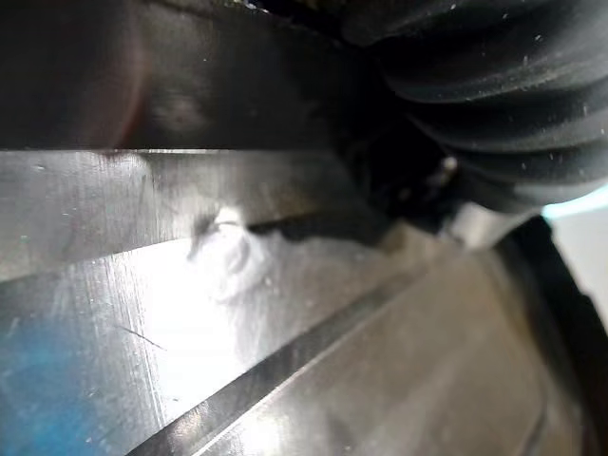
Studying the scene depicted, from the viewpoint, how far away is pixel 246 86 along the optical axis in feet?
0.25

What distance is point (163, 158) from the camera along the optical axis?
0.255ft

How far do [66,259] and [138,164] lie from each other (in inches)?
1.09

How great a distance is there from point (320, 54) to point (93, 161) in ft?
0.20

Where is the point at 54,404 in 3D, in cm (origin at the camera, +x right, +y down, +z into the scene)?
(-4.8, 3.1, 5.2)

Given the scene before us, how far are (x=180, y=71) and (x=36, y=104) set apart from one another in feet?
0.10

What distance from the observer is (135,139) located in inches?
2.86

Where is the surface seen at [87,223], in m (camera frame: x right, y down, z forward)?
(-0.050, -0.003, 0.064)

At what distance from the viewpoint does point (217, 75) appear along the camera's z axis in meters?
0.07

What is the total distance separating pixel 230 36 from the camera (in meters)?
0.06

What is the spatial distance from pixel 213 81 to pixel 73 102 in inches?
1.17

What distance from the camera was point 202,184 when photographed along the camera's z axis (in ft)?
0.28

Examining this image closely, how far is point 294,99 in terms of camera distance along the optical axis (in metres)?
0.09

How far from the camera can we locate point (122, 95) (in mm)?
65

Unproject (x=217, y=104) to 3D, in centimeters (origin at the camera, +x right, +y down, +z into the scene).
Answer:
(-2.5, -3.5, 7.6)

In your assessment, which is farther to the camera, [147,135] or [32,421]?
[147,135]

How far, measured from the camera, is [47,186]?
0.06m
